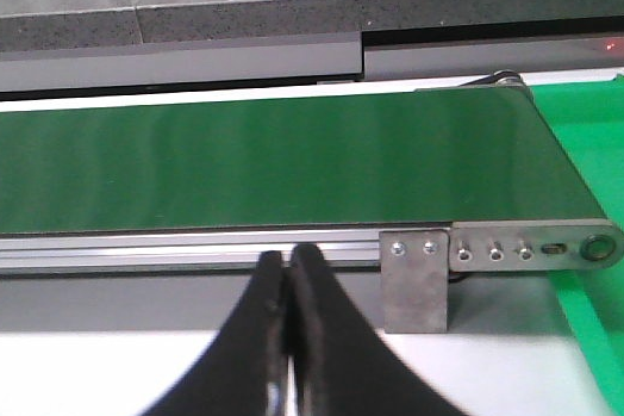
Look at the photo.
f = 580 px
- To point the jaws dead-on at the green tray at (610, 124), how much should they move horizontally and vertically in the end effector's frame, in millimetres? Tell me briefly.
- Shift 257 mm to the right and 87 mm down.
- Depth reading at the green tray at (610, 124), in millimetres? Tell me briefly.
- Approximately 468 mm.
